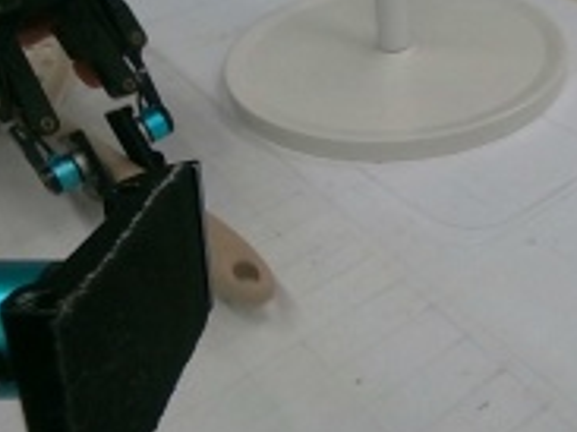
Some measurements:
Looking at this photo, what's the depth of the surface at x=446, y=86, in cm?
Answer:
36.8 centimetres
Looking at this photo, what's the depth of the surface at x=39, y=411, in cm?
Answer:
7.1 centimetres
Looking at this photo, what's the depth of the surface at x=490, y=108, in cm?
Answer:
34.5 centimetres
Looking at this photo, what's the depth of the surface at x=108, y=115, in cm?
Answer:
33.1 centimetres
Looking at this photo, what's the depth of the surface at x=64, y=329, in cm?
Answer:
6.9 centimetres
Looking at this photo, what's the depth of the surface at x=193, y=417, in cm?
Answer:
24.7 centimetres
